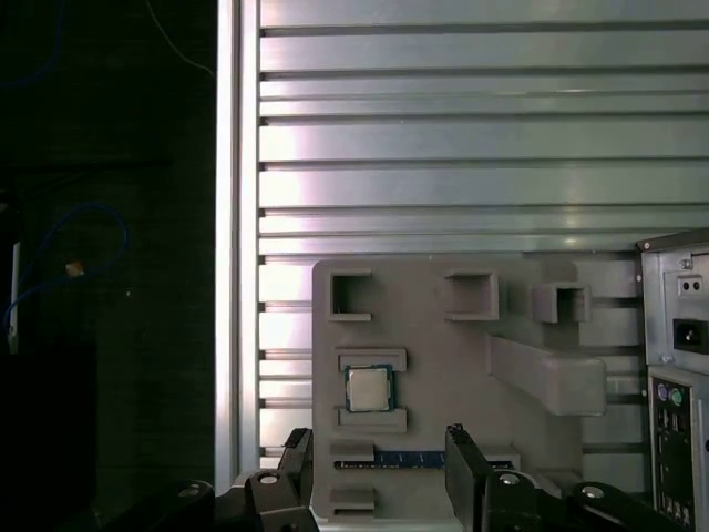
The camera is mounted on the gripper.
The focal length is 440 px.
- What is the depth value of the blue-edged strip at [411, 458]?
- about 34.2 centimeters
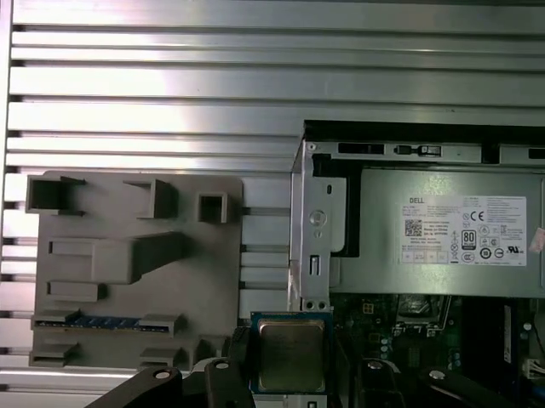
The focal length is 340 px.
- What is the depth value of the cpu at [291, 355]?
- about 14.6 centimeters
